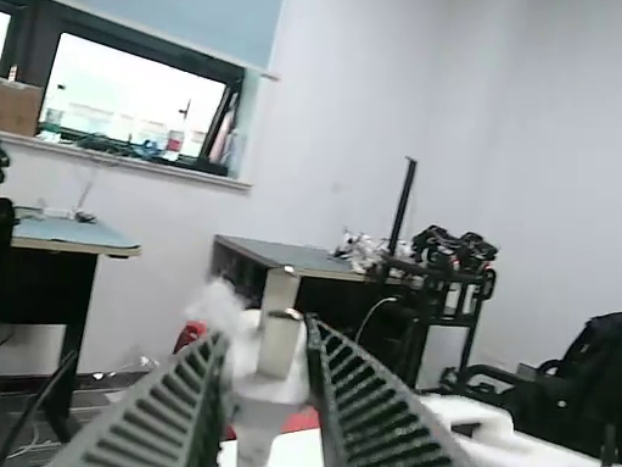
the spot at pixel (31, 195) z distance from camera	1.6 metres
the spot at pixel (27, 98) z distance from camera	1.5 metres
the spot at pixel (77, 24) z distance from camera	1.6 metres
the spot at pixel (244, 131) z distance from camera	1.9 metres
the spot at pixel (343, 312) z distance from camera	1.9 metres
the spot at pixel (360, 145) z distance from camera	2.2 metres
